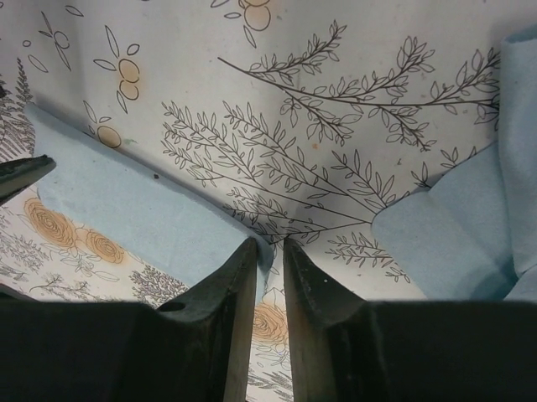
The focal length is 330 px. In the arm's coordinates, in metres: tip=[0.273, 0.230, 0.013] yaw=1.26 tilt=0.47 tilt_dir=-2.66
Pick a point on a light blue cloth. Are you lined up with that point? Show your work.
Light blue cloth: pixel (155, 218)
Where the gripper would land: (272, 240)
Gap right in the image ≈ -0.063 m
Gap up in the image ≈ 0.000 m
Image right, in the arm's axes = (cos(yaw), sin(yaw)) = (cos(1.26), sin(1.26)) = (0.306, 0.952)
Image up, in the arm's axes = (-sin(yaw), cos(yaw)) = (-0.952, 0.306)
Move = gap right × image right + gap up × image up = -0.063 × (0.306, 0.952) + 0.000 × (-0.952, 0.306) = (-0.019, -0.060) m
New position = tip + move = (0.273, 0.230) + (-0.019, -0.060) = (0.254, 0.170) m
Length of the move = √((-0.019)² + (-0.060)²) = 0.063 m
Lined up (within 0.02 m)? 0.063 ≥ 0.02, so no
